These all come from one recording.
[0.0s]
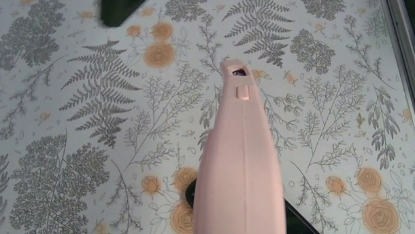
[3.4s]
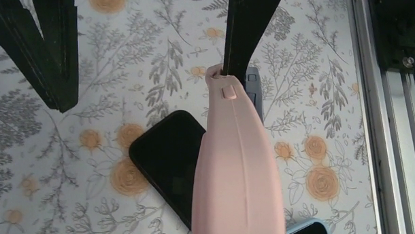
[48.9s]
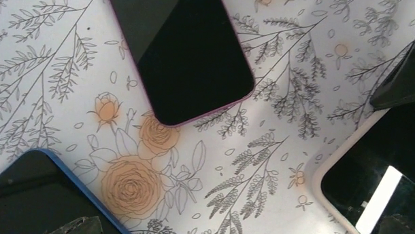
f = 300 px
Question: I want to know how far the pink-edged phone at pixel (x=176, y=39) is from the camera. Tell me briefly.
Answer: Depth: 201 mm.

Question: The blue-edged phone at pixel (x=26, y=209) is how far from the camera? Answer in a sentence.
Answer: I'd say 189 mm.

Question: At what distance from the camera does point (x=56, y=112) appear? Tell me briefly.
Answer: Approximately 206 mm.

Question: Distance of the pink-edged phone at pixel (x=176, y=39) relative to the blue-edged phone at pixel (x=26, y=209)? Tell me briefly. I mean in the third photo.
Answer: Straight line: 143 mm.

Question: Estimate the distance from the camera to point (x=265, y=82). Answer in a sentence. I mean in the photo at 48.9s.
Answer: That's 202 mm.

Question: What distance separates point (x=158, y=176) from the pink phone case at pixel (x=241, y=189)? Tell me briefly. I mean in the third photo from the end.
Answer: About 274 mm.

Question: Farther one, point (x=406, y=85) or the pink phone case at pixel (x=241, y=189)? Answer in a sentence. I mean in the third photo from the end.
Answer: Point (x=406, y=85) is the more distant one.

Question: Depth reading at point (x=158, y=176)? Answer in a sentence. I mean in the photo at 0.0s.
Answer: It's about 331 mm away.

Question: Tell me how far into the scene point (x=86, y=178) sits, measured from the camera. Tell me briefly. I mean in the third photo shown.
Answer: Close to 199 mm.

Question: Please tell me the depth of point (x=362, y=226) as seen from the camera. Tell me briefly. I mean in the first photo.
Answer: About 290 mm from the camera.

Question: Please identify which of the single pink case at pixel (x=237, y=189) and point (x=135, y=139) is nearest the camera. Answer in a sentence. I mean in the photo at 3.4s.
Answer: The single pink case at pixel (x=237, y=189) is closer.

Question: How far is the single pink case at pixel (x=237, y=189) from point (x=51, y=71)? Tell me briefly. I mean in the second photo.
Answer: About 111 mm apart.

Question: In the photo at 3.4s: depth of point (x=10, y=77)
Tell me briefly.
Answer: 321 mm or so.

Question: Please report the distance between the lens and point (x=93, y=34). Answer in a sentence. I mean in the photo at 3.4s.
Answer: Its depth is about 347 mm.

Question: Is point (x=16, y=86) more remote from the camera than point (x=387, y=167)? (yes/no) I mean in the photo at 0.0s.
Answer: Yes

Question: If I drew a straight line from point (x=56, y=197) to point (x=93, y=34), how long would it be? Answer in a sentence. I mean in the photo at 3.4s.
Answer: I'd say 180 mm.

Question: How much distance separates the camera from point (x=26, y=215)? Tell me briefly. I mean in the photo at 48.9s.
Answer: Around 189 mm.

